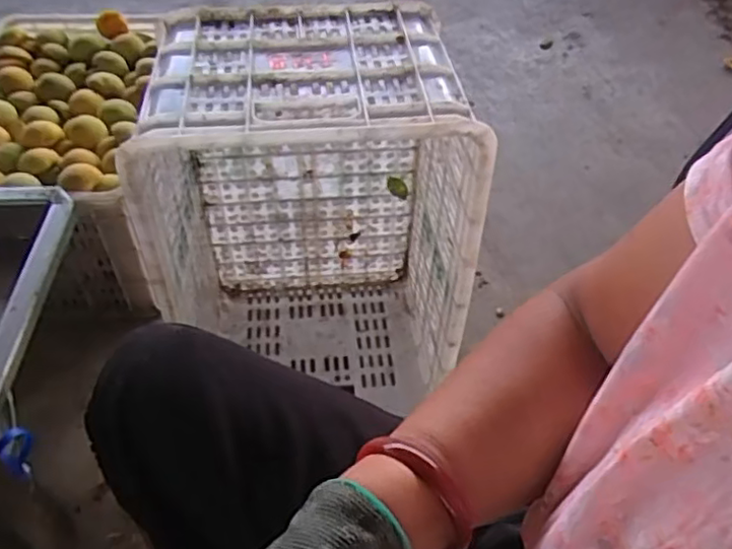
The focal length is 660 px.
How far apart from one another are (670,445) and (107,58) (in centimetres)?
111.8

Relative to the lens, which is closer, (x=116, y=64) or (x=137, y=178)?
(x=137, y=178)

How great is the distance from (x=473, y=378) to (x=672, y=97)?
1.428m

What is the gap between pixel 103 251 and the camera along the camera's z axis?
0.975 meters

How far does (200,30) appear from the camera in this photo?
0.741 metres

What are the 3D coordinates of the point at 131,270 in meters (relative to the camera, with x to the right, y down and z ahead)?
(-0.362, -0.006, 1.015)

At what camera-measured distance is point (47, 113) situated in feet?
3.374

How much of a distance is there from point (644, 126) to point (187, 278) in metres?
1.103

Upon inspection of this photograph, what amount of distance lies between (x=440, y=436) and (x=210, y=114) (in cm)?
42.1

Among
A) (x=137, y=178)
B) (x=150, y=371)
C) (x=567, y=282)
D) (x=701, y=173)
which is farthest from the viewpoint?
(x=137, y=178)

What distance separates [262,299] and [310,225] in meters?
0.166

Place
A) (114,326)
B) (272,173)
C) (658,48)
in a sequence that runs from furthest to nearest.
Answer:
1. (658,48)
2. (114,326)
3. (272,173)

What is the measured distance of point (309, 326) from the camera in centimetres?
105.6

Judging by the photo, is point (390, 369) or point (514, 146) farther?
point (514, 146)

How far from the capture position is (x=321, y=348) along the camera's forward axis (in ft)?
3.388

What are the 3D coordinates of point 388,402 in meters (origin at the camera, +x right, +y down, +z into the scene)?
(0.032, 0.185, 0.961)

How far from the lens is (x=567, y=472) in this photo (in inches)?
12.77

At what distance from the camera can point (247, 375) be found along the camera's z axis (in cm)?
46.6

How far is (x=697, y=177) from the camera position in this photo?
0.291 metres

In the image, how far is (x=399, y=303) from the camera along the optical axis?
1099 mm

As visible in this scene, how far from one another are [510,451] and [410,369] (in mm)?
679

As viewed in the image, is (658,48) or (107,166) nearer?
(107,166)

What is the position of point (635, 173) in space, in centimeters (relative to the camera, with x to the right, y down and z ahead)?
(54.9, -20.7, 134.9)
